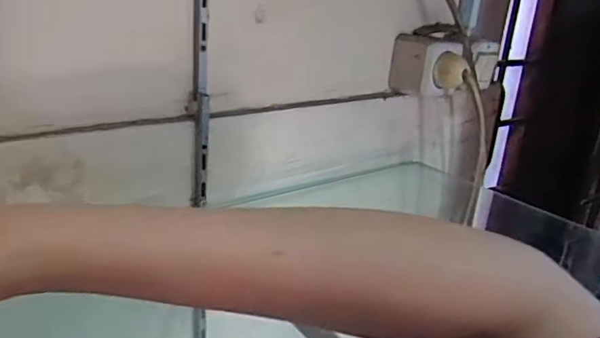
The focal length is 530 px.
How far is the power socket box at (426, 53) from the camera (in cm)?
58.1
